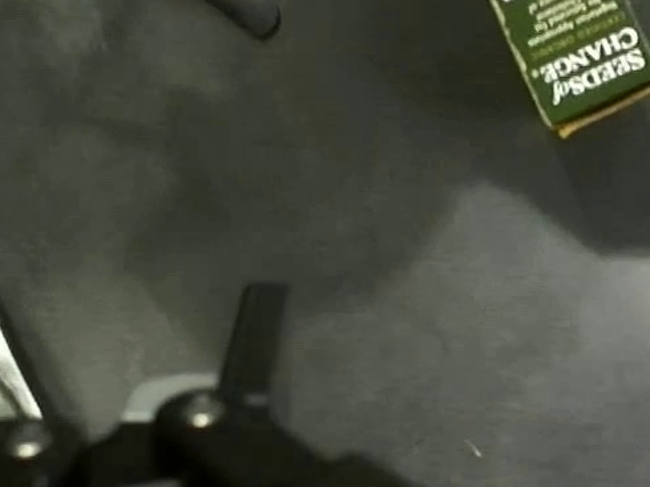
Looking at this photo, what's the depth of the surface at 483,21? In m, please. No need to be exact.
0.38
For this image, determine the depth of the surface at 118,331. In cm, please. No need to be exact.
44
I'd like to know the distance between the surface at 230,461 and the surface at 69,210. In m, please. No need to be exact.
0.35
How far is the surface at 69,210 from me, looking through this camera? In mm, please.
435
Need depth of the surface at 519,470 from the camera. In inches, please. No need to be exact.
16
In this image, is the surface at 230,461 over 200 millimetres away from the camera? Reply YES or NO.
NO
